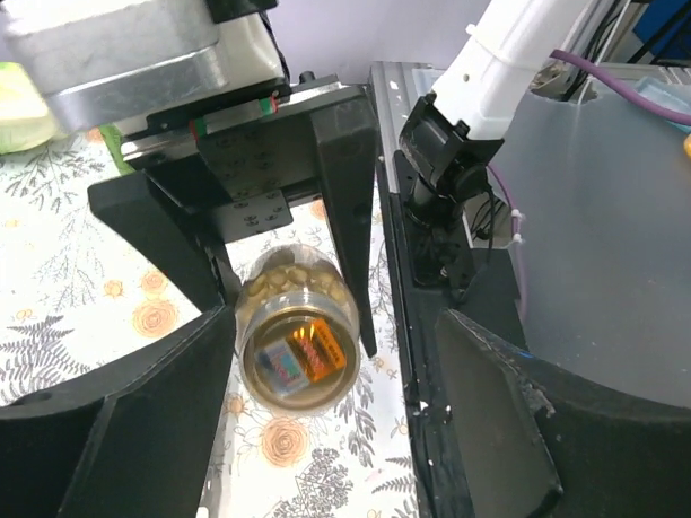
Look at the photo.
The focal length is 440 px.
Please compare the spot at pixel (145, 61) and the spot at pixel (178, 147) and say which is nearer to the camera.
the spot at pixel (145, 61)

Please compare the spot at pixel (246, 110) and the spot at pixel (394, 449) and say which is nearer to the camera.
the spot at pixel (246, 110)

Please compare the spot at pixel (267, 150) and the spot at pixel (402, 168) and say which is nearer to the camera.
the spot at pixel (267, 150)

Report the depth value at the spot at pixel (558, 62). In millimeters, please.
666 millimeters

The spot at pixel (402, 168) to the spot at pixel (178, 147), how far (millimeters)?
428 millimeters

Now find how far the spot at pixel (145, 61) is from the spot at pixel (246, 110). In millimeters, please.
57 millimeters

